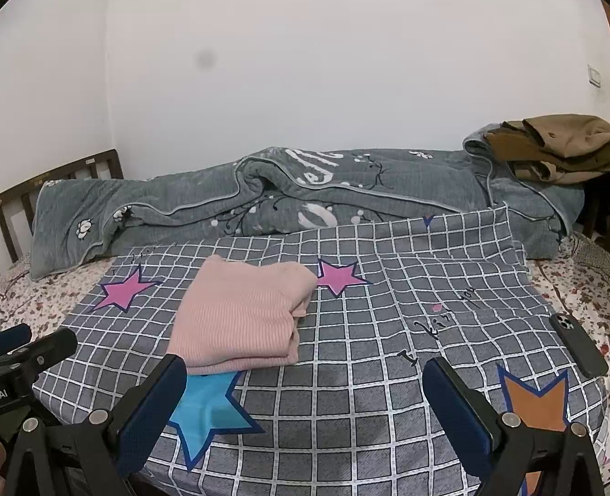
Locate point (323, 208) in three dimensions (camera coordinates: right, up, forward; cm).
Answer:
(4.4, 9.6, 68.0)

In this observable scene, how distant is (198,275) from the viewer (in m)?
0.463

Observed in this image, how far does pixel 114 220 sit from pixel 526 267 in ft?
3.487

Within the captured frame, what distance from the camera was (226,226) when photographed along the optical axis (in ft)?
2.331

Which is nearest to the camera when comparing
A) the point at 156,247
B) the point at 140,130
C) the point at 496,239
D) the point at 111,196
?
the point at 496,239

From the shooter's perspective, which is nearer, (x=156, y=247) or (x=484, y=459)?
(x=484, y=459)

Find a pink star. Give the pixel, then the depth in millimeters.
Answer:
(341, 277), 539 millimeters

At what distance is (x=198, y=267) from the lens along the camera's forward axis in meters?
0.604

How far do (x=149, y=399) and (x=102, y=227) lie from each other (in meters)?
0.833

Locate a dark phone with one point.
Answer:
[579, 342]

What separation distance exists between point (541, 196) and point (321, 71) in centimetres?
80.0

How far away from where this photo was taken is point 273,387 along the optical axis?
305mm

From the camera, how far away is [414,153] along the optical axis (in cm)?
84.2

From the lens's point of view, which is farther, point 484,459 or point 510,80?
point 510,80

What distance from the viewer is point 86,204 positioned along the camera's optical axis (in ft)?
2.466

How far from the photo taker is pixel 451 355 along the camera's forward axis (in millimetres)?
304

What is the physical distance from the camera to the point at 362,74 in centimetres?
84.5

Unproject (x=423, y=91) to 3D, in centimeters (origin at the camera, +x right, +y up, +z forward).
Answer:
(41.0, 56.0, 82.3)

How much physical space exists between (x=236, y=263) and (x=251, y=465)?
356 mm
